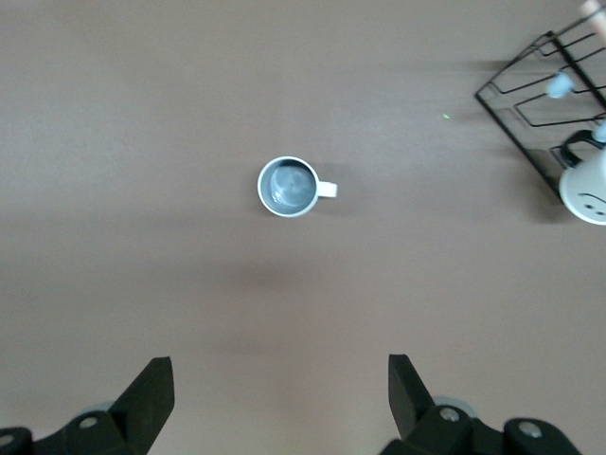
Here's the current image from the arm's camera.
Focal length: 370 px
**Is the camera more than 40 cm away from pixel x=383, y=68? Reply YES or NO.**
YES

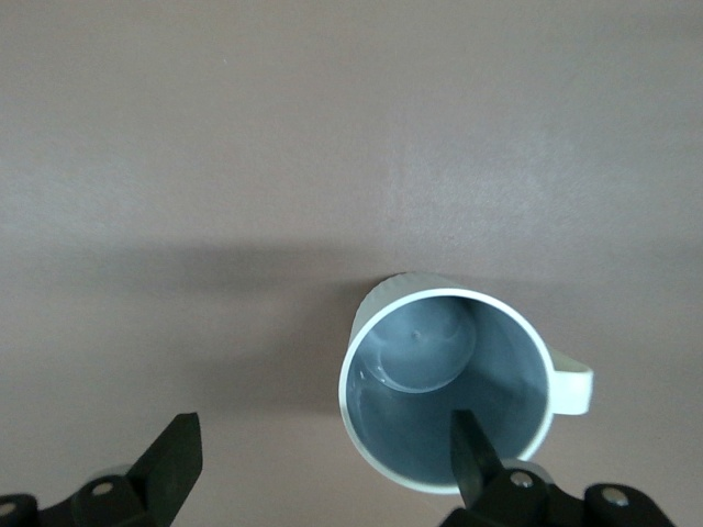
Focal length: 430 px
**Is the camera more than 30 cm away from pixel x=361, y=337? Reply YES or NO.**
NO

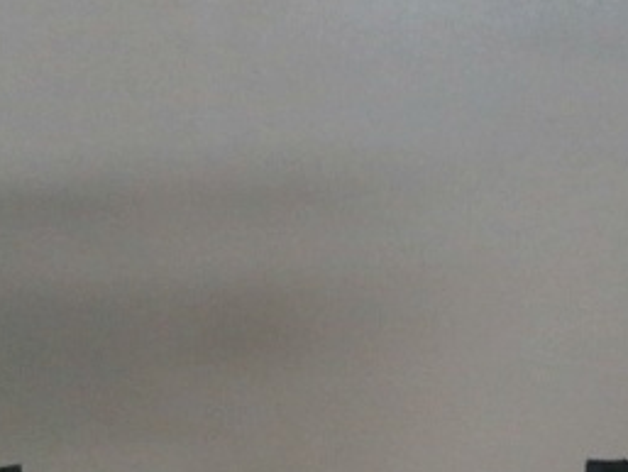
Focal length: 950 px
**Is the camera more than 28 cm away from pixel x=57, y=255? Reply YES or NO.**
YES

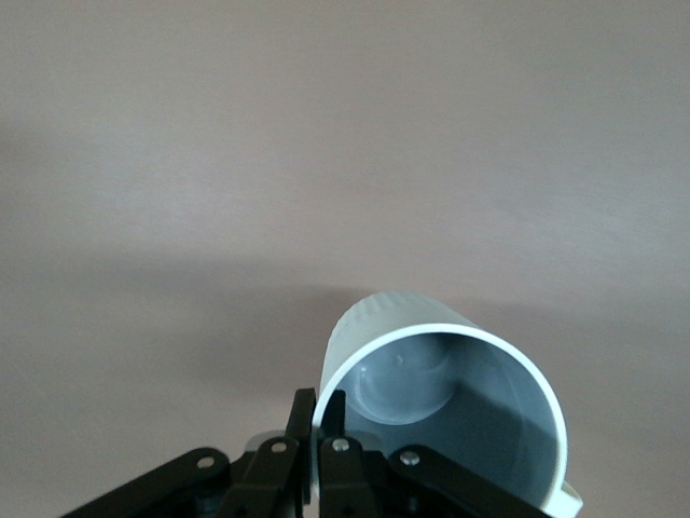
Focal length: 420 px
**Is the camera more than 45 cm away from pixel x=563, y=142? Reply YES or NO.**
NO

